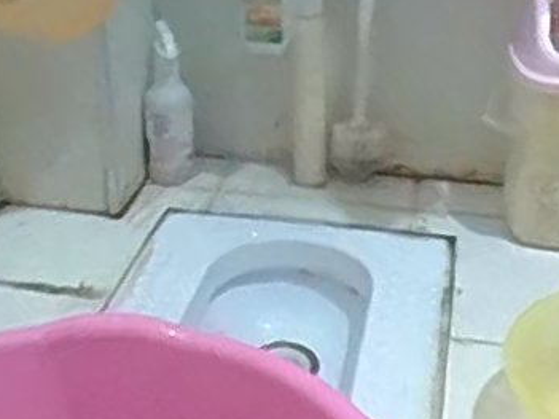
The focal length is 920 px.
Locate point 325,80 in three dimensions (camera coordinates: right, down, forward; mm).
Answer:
(64, -180, 1286)

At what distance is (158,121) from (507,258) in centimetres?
51.4

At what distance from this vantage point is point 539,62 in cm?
113.5

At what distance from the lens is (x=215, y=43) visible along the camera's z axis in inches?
54.75

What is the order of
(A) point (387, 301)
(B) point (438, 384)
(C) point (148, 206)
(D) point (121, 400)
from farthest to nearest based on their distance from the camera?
(C) point (148, 206), (A) point (387, 301), (B) point (438, 384), (D) point (121, 400)

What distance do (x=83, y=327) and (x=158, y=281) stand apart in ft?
1.415

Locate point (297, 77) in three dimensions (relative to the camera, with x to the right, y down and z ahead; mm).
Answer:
(24, -182, 1265)

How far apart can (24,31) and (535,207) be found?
0.691 metres

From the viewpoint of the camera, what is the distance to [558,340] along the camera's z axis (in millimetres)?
975

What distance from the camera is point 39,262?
3.762ft

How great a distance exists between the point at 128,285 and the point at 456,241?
0.454 meters

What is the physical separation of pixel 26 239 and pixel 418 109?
592mm

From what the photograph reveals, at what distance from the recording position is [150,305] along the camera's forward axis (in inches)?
46.30

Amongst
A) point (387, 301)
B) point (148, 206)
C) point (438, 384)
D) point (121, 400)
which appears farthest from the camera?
point (148, 206)

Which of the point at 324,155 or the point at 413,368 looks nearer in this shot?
the point at 413,368

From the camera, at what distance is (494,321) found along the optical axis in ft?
3.693

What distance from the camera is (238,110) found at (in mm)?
1331

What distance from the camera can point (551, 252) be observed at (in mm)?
1254

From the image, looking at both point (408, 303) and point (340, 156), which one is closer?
point (408, 303)

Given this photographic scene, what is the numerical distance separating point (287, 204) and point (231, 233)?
11.0 centimetres

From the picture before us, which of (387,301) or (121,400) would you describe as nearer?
(121,400)

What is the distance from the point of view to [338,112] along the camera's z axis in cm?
131.6

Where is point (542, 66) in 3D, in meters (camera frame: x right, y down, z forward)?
(0.322, -0.176, 1.136)
